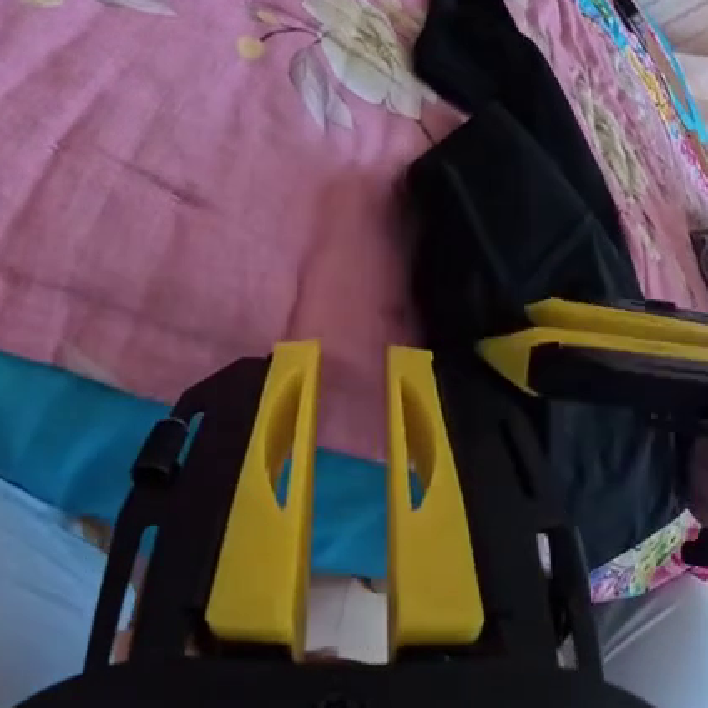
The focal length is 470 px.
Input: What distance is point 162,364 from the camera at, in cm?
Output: 17.5 centimetres or so.
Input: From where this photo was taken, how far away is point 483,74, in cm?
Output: 29.6 centimetres.
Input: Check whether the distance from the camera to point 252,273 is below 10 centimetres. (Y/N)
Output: N
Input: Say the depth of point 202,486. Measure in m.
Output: Point 202,486 sits about 0.080 metres away.
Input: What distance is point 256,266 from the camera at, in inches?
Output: Point 256,266 sits about 7.7 inches away.
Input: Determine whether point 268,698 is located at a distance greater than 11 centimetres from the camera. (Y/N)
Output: N
